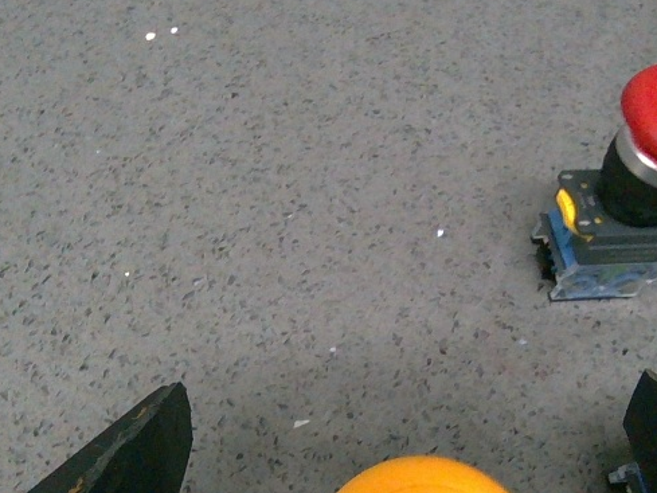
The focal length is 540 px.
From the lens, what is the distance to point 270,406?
0.161m

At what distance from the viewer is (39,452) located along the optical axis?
0.153 m

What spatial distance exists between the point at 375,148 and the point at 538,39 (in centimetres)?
11.8

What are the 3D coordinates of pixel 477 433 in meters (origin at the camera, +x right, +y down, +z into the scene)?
(0.045, 0.057, 0.157)

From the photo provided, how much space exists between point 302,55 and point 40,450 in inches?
7.75

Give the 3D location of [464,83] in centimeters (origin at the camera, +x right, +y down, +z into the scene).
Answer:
(6.3, -7.5, 25.1)

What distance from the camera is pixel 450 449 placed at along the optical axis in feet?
0.505

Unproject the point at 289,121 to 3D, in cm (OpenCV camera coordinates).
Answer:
(-1.6, -5.3, 23.4)

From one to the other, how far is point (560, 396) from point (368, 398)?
61mm

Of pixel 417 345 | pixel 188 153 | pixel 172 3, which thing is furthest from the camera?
pixel 172 3

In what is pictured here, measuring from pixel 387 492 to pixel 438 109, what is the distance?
0.194 metres

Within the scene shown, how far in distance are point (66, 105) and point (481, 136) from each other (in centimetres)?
17.8

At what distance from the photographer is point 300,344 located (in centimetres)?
17.3

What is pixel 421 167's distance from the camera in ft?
0.720

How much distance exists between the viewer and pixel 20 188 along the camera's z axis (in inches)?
8.26

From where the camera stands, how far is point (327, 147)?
225 millimetres

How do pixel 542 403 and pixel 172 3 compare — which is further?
pixel 172 3

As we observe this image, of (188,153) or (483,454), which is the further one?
(188,153)

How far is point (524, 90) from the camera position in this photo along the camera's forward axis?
249mm

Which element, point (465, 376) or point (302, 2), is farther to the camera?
point (302, 2)

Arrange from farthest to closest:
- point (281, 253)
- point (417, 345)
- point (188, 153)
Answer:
1. point (188, 153)
2. point (281, 253)
3. point (417, 345)

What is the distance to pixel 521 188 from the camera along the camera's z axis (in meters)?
0.214

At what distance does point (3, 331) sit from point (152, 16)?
0.573ft
